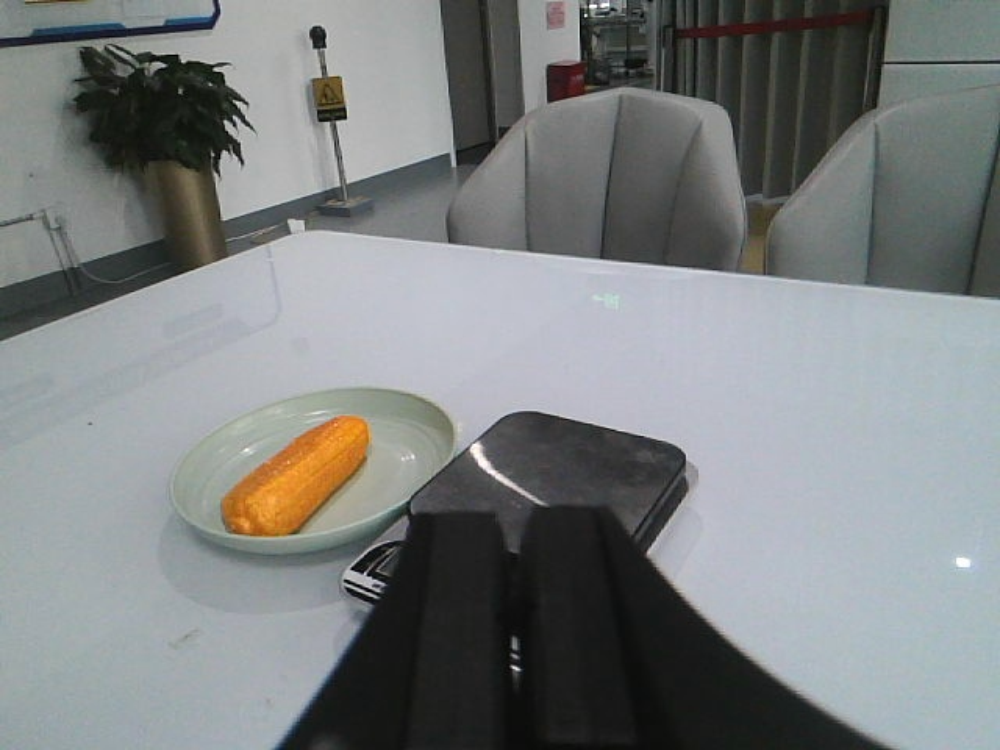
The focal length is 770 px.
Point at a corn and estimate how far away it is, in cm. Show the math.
Pixel: (278, 496)
Opposite edges: (277, 455), (324, 503)
Apparent size = sqrt((324 - 277)^2 + (503 - 455)^2) = 67 px
Real size ≈ 4.4 cm
Depth = focal length * real size / apparent size = 770 * 4.4 / 67 = 50.6 cm
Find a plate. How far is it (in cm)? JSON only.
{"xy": [411, 446], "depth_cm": 57.7}
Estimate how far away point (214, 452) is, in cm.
57.3
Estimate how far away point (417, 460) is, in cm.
56.0
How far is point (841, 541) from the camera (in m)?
0.458
